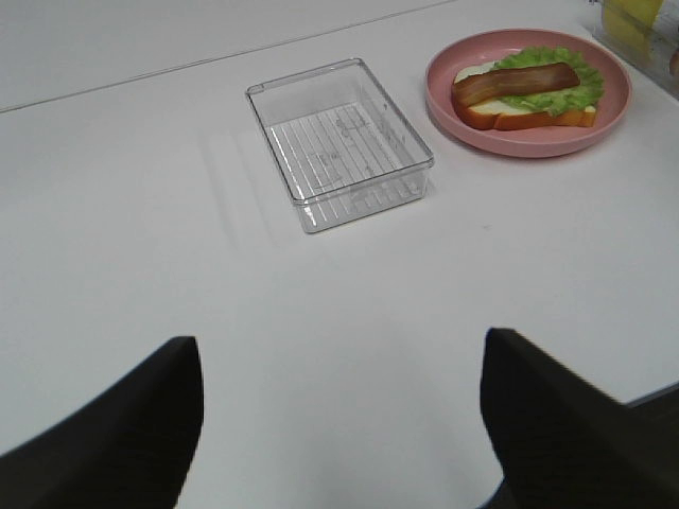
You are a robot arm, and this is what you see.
Input: How far does the point at (279,49) sit from the point at (239,170) (mm)? Answer in a sentence.
Output: Going straight from the point at (239,170) to the point at (279,49) covers 236 millimetres.
Input: Let me know the depth of the point at (239,170). (in mm) Answer in a sentence.
Output: The distance between the lens and the point at (239,170) is 546 millimetres.
Input: I'd like to know which is nearer the camera: the point at (223,242) or the point at (279,49). Answer in a sentence.
Output: Of the point at (223,242) and the point at (279,49), the camera is closer to the point at (223,242).
Input: What's the as-the-crow-flies distance from the point at (40,182) to the point at (526,364) (mm)? Answer in a sentence.
Output: Going straight from the point at (40,182) to the point at (526,364) covers 578 millimetres.
Input: Compare the point at (637,369) with the point at (526,364): which one is closer to the camera? Answer in a sentence.
Output: Measured from the camera, the closer of the point at (637,369) and the point at (526,364) is the point at (526,364).
Input: Along the viewing direction, how far away is the point at (40,182) (mm)? Answer in a sentence.
Output: The depth of the point at (40,182) is 554 millimetres.
Input: I need to know if the point at (392,233) is closer than 330 millimetres to the camera. True or false?
Output: false
